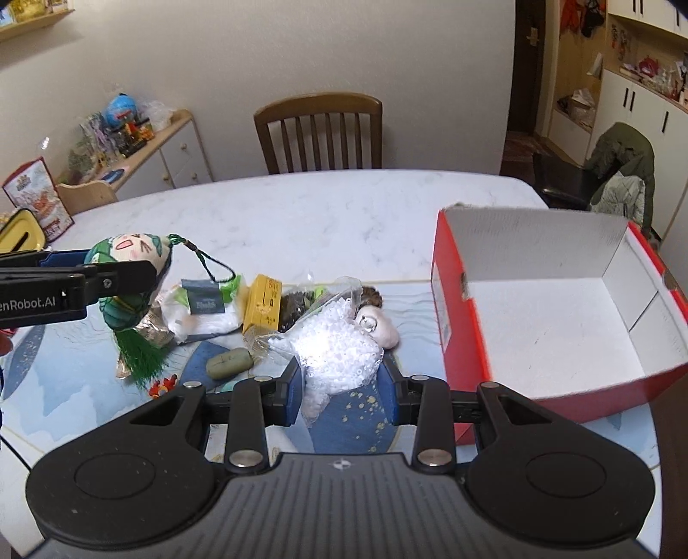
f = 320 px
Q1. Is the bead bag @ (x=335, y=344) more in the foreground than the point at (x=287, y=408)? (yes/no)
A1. no

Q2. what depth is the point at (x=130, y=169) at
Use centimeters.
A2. 75.0 cm

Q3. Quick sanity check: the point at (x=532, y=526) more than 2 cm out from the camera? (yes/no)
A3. yes

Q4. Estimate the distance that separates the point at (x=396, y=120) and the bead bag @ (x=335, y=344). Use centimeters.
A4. 121.2 cm

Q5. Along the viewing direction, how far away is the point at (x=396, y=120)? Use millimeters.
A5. 1126 mm

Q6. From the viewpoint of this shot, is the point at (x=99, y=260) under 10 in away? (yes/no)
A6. yes

